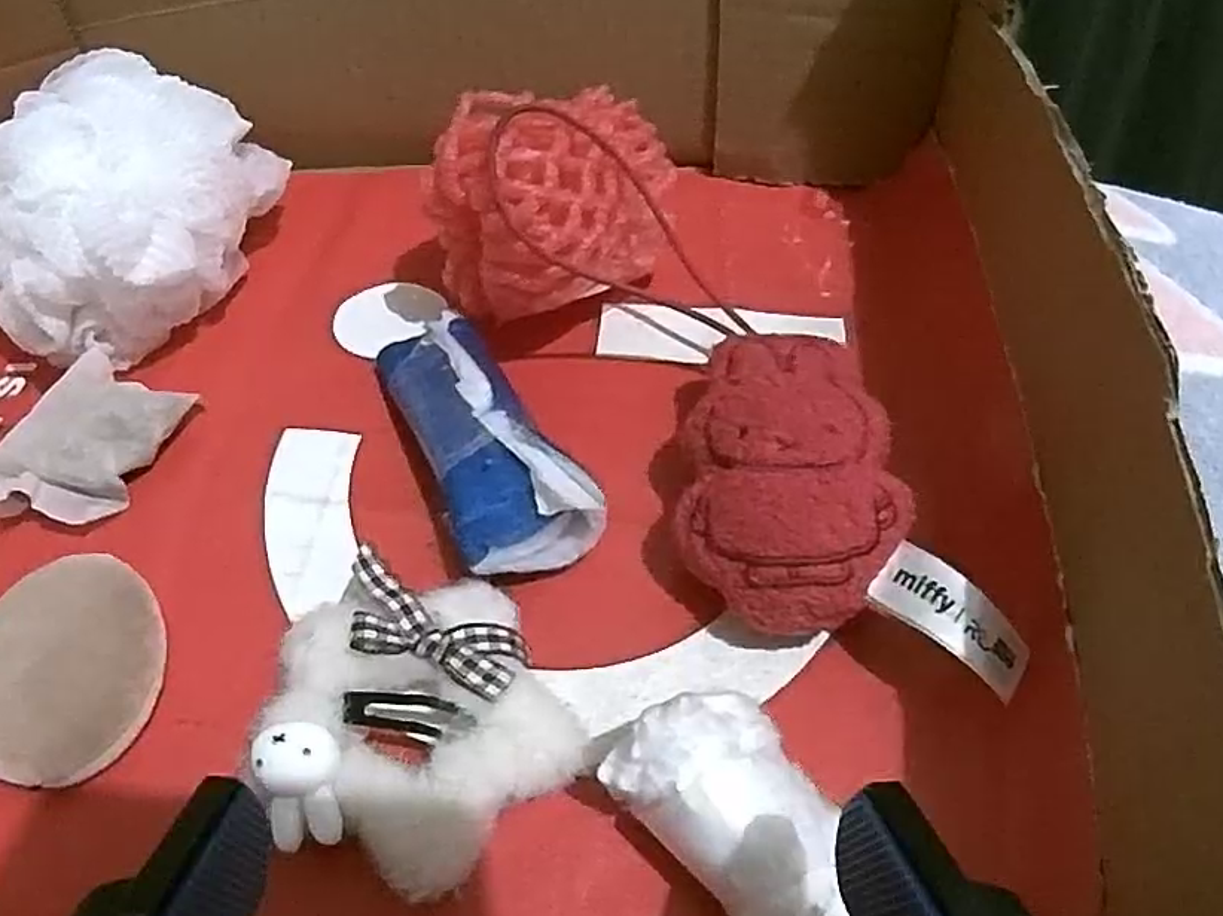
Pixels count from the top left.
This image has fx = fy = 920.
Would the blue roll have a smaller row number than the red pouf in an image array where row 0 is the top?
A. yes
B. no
B
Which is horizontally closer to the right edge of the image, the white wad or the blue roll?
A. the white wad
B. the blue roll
A
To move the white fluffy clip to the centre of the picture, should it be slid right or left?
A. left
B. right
B
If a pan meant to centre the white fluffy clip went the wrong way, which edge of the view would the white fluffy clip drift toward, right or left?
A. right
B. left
B
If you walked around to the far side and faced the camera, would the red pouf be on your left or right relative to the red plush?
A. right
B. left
A
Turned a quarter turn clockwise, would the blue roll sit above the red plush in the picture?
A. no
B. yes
B
